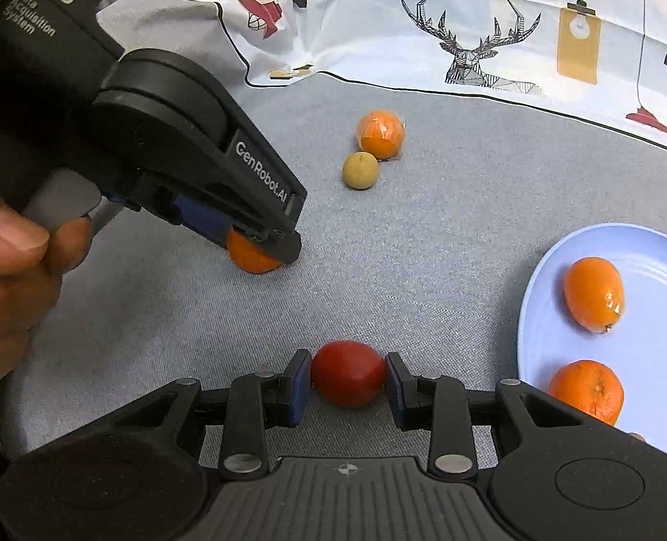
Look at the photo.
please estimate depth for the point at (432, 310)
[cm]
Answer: 19.0 cm
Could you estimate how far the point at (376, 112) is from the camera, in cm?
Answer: 26.2 cm
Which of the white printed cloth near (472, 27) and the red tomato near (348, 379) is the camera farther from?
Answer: the white printed cloth
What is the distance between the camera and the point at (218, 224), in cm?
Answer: 20.3 cm
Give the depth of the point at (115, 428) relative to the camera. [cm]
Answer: 6.0 cm
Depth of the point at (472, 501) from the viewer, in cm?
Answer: 4.6 cm
